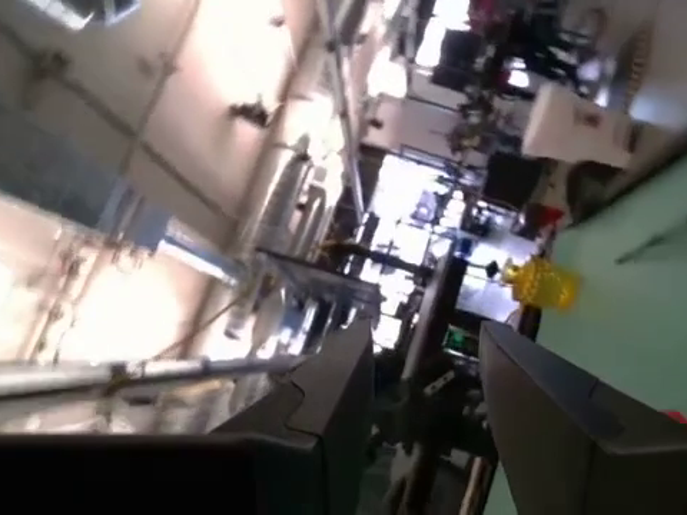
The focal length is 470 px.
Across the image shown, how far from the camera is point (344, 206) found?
5.40m

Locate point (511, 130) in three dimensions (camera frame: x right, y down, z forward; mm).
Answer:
(1917, -1442, 5135)

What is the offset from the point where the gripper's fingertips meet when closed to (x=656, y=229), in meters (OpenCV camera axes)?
(0.303, -0.048, 0.344)

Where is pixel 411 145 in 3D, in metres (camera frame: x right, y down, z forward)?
(0.789, -1.288, 5.293)

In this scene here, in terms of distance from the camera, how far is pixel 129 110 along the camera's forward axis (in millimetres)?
2962

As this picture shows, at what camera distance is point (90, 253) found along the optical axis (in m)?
2.89

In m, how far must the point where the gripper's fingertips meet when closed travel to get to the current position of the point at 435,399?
0.53

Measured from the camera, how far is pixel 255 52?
410.3 centimetres

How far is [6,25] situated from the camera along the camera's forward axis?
2187 millimetres

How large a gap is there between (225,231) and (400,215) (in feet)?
6.23

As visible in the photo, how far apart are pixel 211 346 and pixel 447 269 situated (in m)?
3.49

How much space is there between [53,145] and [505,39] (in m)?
4.20

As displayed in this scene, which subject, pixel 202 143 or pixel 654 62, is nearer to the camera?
pixel 654 62

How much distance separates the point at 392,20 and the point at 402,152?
142.5 cm

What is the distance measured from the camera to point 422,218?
514.2 cm

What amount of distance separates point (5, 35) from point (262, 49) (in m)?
2.31

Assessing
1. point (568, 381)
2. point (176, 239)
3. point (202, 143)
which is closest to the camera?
point (568, 381)

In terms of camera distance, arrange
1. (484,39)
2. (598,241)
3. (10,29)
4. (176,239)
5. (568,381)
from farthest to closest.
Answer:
1. (484,39)
2. (176,239)
3. (10,29)
4. (598,241)
5. (568,381)

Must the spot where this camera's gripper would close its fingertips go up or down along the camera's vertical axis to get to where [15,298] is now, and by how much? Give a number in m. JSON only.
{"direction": "down", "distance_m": 0.190}

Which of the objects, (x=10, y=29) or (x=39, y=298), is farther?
(x=39, y=298)

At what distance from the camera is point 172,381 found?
363.0cm

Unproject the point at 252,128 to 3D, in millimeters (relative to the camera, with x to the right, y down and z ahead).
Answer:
(-837, -1212, 4447)

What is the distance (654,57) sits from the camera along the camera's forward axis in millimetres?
2865

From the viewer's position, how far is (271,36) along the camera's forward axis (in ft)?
14.06

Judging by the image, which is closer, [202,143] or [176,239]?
[176,239]

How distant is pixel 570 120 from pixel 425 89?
100.43 inches

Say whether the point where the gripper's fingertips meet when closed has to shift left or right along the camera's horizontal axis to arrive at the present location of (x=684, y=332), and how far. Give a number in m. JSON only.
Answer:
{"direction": "right", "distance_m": 0.259}
